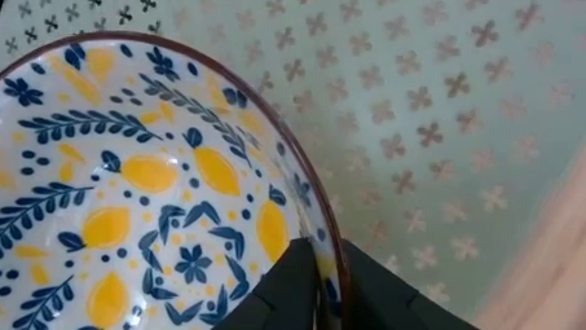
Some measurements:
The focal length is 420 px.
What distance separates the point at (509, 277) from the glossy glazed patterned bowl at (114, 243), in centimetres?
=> I'd say 21.2cm.
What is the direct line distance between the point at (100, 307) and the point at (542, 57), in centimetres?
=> Close to 25.2cm.
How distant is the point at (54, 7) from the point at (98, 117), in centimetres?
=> Somewhere around 29.4cm.
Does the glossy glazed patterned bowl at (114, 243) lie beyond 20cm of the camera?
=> No
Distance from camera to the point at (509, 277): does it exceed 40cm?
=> No
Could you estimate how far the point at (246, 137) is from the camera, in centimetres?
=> The point at (246, 137) sits about 10.5cm away.
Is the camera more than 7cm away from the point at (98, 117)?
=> Yes
